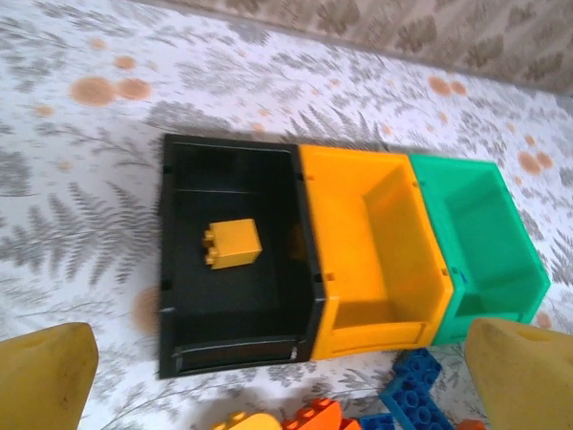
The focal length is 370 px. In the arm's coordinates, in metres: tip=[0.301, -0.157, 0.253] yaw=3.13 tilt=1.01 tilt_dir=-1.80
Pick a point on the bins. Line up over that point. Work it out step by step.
Bins: at (166, 258)
Where the gripper would land: (179, 389)
Offset right in the image ≈ -0.026 m
Offset up in the image ≈ 0.077 m
Image right, in the arm's axes = (cos(yaw), sin(yaw)) = (cos(3.13), sin(3.13)) = (-1.000, 0.012)
Image up, in the arm's axes = (-sin(yaw), cos(yaw)) = (-0.012, -1.000)
Move = offset right × image right + offset up × image up = -0.026 × (-1.000, 0.012) + 0.077 × (-0.012, -1.000) = (0.025, -0.077) m
New position = tip + move = (0.301, -0.157) + (0.025, -0.077) = (0.326, -0.234) m
Distance to move = √(0.025² + (-0.077)²) = 0.081 m
Lined up to begin with (within 0.02 m)? 0.081 ≥ 0.02, so no
